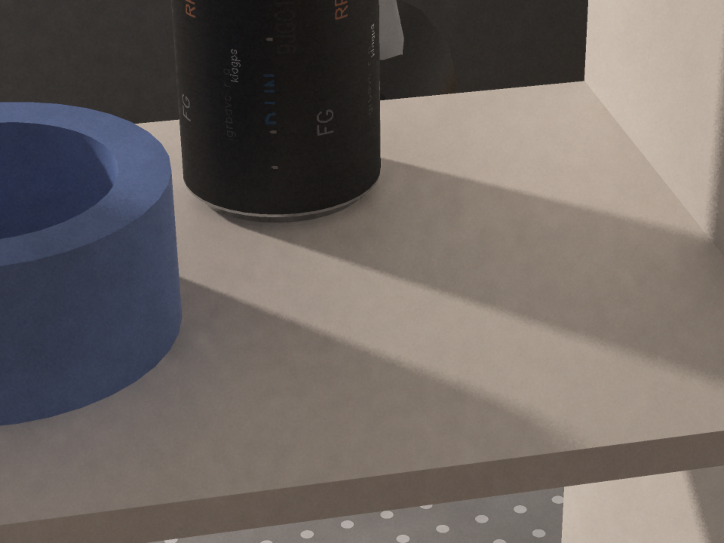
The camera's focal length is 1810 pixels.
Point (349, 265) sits 55.7 cm from the camera.
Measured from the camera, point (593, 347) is 51.3 cm away.
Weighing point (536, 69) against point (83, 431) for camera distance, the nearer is point (83, 431).
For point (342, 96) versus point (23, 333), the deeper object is point (342, 96).
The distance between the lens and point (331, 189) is 57.7 cm.
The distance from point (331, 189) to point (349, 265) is 3.3 cm.
